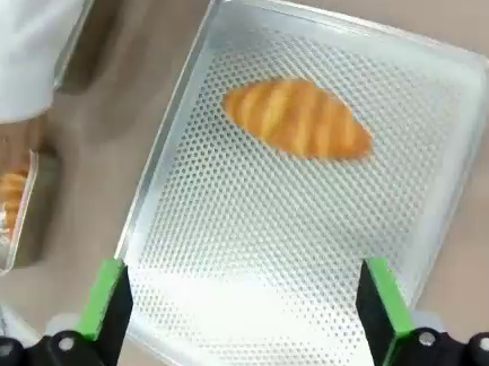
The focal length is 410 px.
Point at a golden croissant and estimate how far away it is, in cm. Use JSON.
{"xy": [295, 116], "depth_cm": 34.7}
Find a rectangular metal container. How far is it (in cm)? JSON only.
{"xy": [247, 238], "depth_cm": 40.3}
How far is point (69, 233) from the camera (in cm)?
49.0
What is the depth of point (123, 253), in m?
0.450
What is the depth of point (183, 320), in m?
0.417
